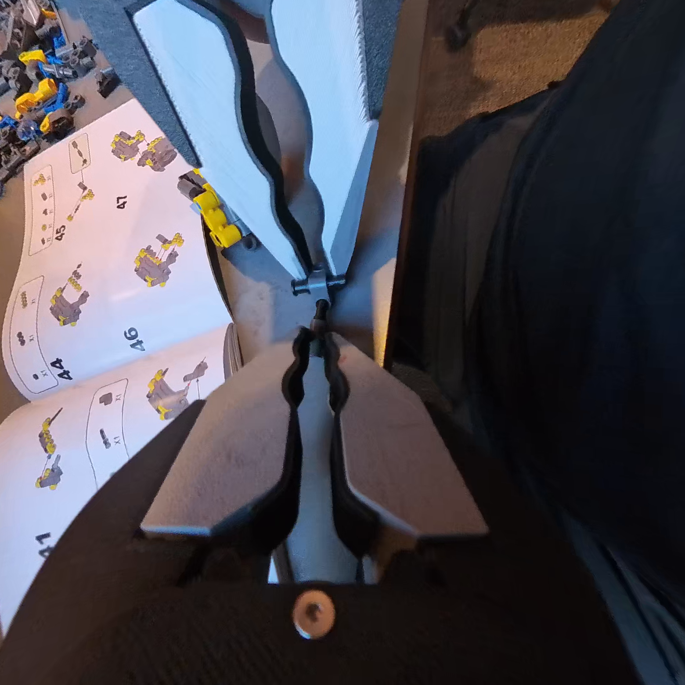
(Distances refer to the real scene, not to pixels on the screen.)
est. distance the spot at pixel x=622, y=132 to the spot at pixel x=543, y=7: 125.9 cm
depth at the spot at pixel x=608, y=55: 15.5 cm
spatial distance the spot at pixel x=510, y=27 to the spot at pixel x=274, y=523: 136.6 cm
the spot at pixel x=622, y=132 camera range: 13.7 cm
est. distance the spot at pixel x=267, y=177 to the spot at pixel x=608, y=55: 14.2 cm
the spot at pixel x=185, y=14 distance from viewpoint: 10.3 cm
closest to lens, the spot at pixel x=543, y=7 or the spot at pixel x=274, y=523: the spot at pixel x=274, y=523
the spot at pixel x=267, y=177 depth estimate: 12.8 cm
